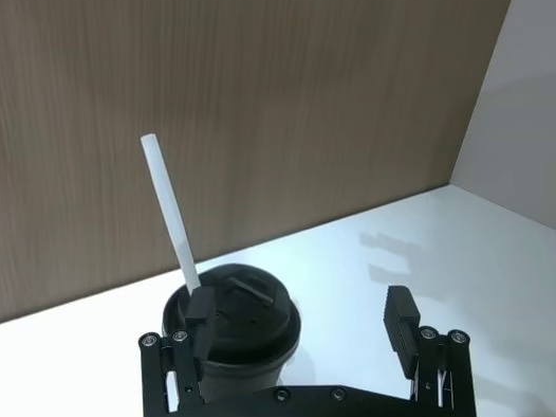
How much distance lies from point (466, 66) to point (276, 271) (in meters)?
0.481

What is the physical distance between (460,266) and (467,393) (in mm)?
459

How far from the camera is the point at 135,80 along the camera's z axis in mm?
345

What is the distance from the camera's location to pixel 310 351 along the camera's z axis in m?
0.364

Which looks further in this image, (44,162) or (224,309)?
(44,162)

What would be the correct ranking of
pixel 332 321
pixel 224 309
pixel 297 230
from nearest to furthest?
pixel 224 309
pixel 332 321
pixel 297 230

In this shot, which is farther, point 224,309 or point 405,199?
point 405,199

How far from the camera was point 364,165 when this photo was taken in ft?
2.023

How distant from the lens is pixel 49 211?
34.7 centimetres

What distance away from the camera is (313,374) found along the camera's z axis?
33.8cm

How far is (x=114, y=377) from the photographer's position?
1.092 feet

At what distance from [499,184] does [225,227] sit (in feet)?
1.826

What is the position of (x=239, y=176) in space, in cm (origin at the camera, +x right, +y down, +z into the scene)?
(-4.3, -3.6, 46.7)

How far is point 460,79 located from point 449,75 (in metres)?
0.037

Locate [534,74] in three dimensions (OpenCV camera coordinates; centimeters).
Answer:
(42.8, -22.3, 68.3)

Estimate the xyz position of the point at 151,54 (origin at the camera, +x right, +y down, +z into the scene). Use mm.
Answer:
(-104, -126, 344)

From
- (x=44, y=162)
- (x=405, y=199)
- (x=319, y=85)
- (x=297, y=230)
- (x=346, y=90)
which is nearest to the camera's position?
(x=44, y=162)

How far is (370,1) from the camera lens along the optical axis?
47.7 centimetres

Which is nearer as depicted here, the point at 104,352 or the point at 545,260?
the point at 104,352

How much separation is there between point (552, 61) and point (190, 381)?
759 millimetres

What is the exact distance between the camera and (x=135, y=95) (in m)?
0.351

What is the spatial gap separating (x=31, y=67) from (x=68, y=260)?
169 mm

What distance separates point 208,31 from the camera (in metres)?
0.366
